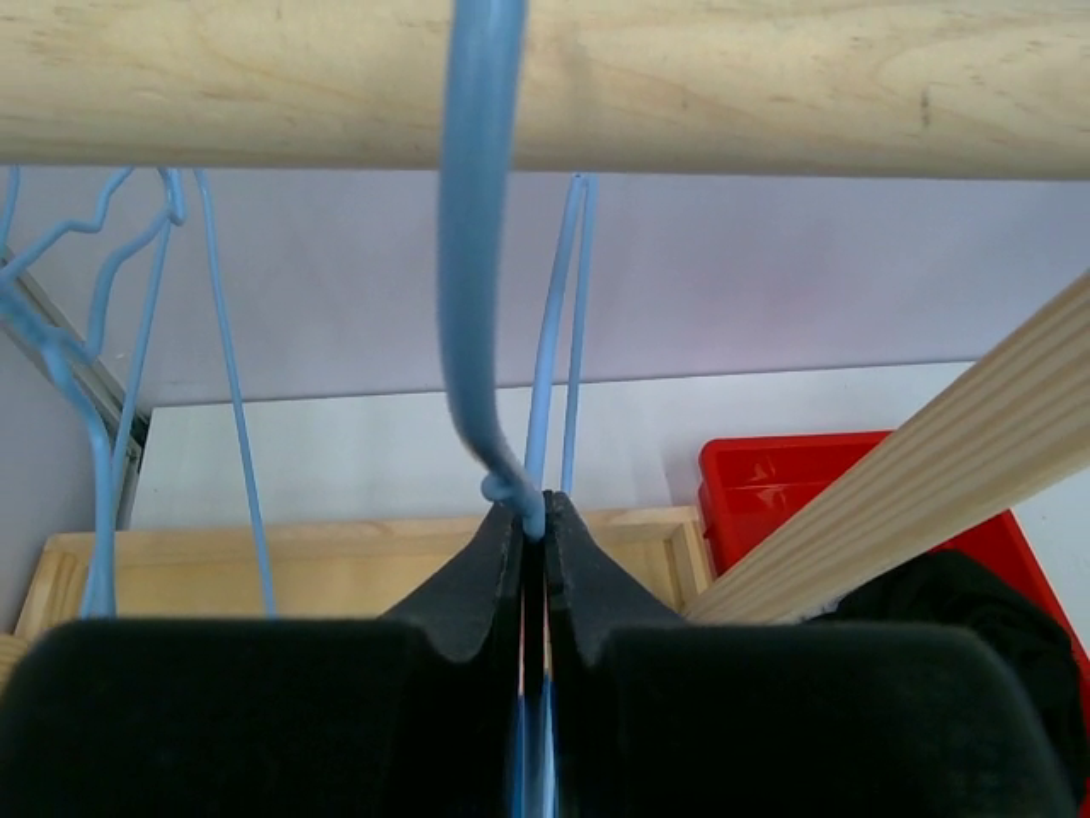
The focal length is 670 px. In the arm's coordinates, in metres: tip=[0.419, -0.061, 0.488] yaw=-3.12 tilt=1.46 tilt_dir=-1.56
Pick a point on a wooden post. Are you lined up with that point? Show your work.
Wooden post: pixel (656, 86)
Spot straight below the gripper: (483, 762)
Offset right in the image ≈ 0.007 m
Offset up in the image ≈ 0.021 m
Image right, in the arm's axes = (cos(yaw), sin(yaw)) = (cos(-3.12), sin(-3.12)) = (-1.000, -0.022)
Image up, in the arm's axes = (-sin(yaw), cos(yaw)) = (0.022, -1.000)
Move = offset right × image right + offset up × image up = 0.007 × (-1.000, -0.022) + 0.021 × (0.022, -1.000) = (-0.007, -0.021) m
New position = tip + move = (0.419, -0.061) + (-0.007, -0.021) = (0.412, -0.082) m
Length of the move = √((-0.007)² + (-0.021)²) = 0.022 m
Lined up (within 0.02 m)? 0.022 ≥ 0.02, so no
